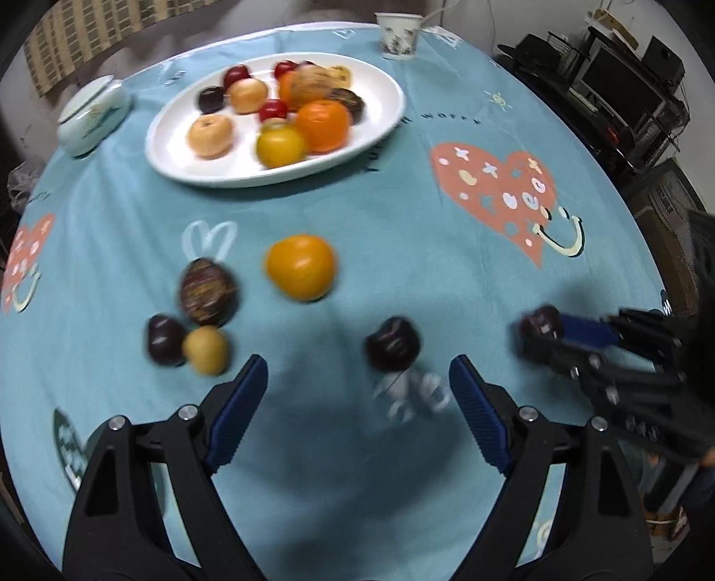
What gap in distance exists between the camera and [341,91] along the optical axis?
8.30 inches

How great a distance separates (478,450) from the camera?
13.4 centimetres

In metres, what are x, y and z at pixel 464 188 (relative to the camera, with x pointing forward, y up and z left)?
(0.212, 0.081, -0.092)

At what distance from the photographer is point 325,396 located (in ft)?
0.47

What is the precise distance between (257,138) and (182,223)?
8.5 centimetres

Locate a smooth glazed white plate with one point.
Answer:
[384,116]

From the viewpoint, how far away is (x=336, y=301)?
16.5 centimetres

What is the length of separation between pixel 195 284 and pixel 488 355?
188 millimetres

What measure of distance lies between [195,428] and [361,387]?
0.323 feet

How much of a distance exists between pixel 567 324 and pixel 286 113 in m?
0.28

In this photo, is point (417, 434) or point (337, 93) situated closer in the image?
point (417, 434)

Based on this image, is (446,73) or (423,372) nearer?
(423,372)

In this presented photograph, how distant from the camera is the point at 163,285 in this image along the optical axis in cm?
15.6

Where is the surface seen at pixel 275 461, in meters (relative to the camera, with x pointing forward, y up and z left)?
(0.125, -0.099, 0.046)

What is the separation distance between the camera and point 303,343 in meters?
0.15

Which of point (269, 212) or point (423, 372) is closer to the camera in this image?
point (423, 372)

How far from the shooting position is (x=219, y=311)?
14.4 centimetres

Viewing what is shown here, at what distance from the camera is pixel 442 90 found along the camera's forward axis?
11.23 inches

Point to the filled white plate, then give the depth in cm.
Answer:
(179,161), 18.9 cm
